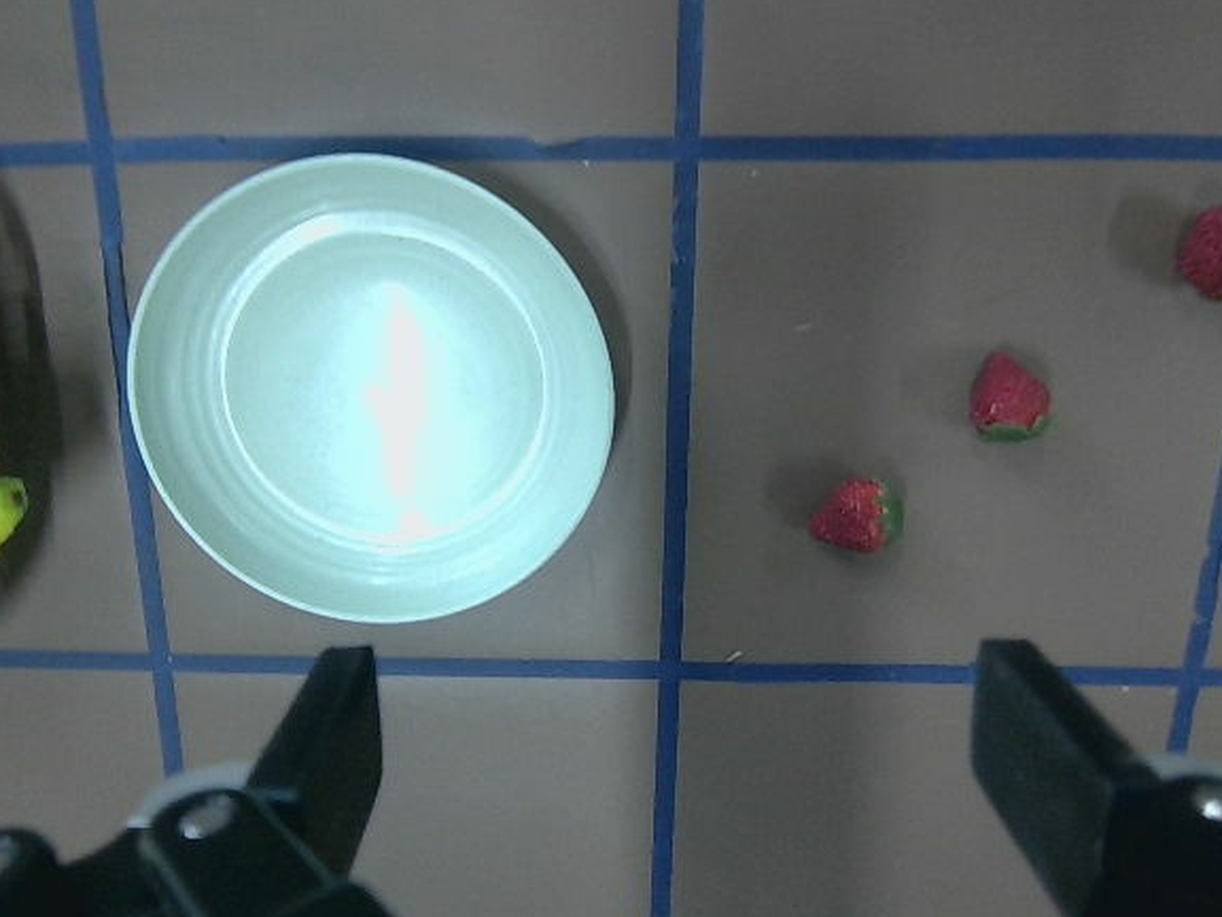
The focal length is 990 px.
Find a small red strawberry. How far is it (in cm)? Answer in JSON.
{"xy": [862, 518], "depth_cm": 41.2}
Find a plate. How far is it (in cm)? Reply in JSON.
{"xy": [370, 385], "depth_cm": 42.5}
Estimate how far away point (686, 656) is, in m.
0.462
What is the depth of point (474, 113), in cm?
39.8
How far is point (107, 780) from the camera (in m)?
0.488
